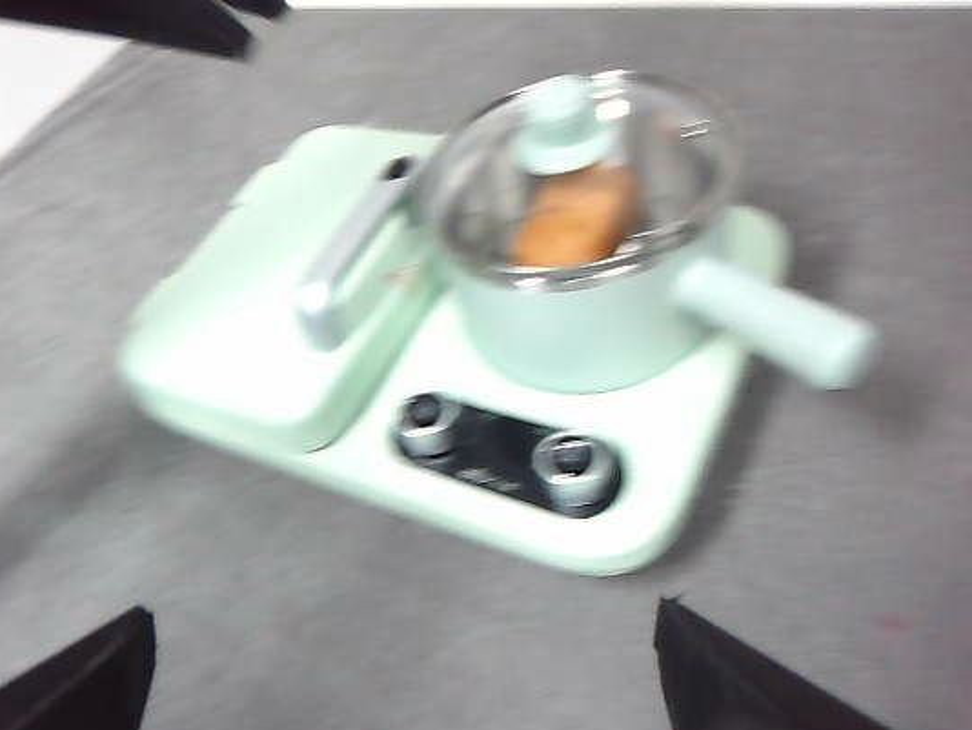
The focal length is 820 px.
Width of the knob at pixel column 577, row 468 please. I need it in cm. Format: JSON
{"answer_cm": 3.7}
